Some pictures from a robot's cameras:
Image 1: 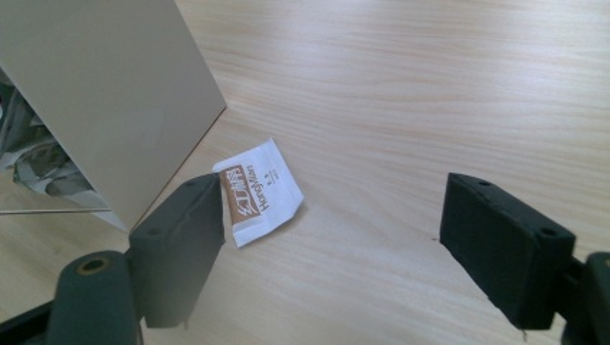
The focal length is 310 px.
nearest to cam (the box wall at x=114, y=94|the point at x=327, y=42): box wall at x=114, y=94
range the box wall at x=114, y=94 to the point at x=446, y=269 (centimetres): 21.0
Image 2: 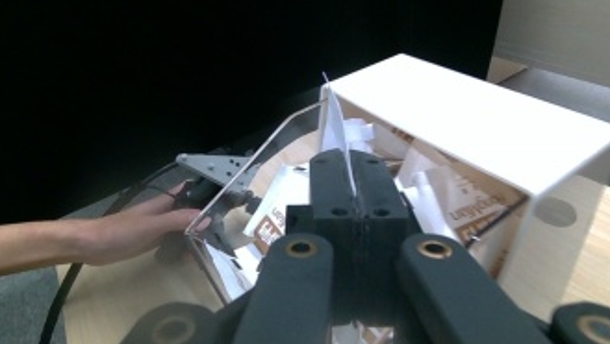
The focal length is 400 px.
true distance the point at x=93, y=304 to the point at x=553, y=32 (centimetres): 183.3
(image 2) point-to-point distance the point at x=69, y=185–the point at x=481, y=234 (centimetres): 62.2
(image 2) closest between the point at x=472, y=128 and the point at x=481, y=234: point at x=481, y=234
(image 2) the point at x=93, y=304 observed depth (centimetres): 45.8
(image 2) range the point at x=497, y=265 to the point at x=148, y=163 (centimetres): 61.2
